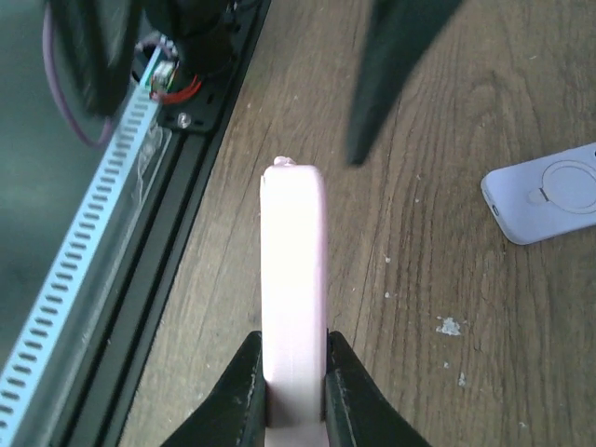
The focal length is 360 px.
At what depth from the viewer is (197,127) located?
0.403 metres

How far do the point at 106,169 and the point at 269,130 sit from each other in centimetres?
18.7

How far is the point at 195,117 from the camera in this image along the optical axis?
1.337 ft

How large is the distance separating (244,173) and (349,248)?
137 millimetres

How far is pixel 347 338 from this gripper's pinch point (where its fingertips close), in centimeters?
23.8

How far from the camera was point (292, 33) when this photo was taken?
0.456 m

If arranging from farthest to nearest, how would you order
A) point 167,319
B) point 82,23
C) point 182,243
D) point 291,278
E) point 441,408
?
point 182,243
point 167,319
point 441,408
point 82,23
point 291,278

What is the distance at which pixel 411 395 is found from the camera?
298mm

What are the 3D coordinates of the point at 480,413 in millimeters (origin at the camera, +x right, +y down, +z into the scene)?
(149, 153, 290)

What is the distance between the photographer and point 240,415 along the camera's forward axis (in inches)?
2.19

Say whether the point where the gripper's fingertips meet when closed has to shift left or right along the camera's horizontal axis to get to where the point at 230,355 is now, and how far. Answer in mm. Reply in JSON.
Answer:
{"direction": "left", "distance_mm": 60}

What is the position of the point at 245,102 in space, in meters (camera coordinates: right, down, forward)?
(-0.059, -0.140, 0.422)

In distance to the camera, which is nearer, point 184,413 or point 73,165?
point 184,413

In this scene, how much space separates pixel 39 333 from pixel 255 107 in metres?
0.319

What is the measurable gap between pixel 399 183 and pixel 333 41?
20.8 cm

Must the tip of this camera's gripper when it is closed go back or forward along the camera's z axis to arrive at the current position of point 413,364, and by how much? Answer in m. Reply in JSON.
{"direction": "forward", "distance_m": 0.212}

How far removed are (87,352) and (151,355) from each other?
0.062 m

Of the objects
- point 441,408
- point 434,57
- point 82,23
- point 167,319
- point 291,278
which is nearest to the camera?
point 291,278

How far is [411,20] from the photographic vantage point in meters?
0.087

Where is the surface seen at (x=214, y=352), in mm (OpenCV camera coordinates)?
(-73, 116, 324)

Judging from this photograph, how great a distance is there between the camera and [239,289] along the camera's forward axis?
343 mm

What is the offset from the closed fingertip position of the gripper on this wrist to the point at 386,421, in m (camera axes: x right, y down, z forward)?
(0.012, -0.005, -0.041)

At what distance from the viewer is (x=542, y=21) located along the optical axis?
429 mm

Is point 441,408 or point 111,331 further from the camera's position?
point 111,331

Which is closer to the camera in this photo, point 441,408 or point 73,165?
point 441,408

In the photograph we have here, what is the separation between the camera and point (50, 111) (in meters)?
0.441

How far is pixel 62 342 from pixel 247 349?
13.50 inches
